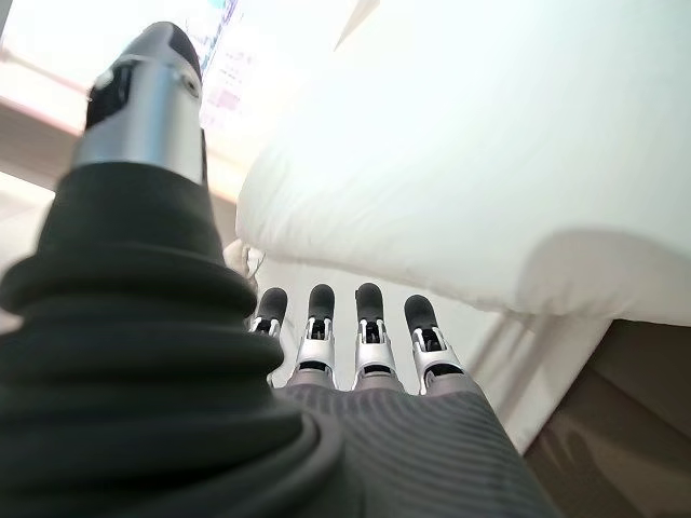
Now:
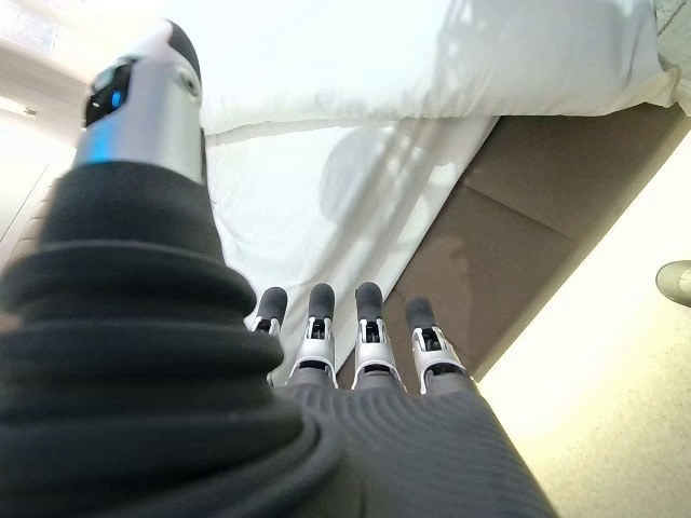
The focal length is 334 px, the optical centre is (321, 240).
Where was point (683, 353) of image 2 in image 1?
out of view
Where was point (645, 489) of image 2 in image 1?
out of view
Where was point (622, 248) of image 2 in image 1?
out of view
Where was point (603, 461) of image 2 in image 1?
out of view
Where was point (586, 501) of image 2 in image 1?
out of view
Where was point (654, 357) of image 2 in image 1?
out of view
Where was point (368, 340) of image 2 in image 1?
on the gripper
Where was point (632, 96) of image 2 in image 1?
out of view
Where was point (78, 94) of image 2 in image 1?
hidden
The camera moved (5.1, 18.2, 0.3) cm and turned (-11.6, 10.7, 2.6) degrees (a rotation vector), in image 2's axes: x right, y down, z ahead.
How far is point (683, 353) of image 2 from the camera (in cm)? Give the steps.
In image 1: out of view, so can't triangulate
Estimated depth ≈ 45.0 cm
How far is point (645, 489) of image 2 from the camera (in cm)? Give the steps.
In image 1: out of view, so can't triangulate
Estimated depth ≈ 43.8 cm
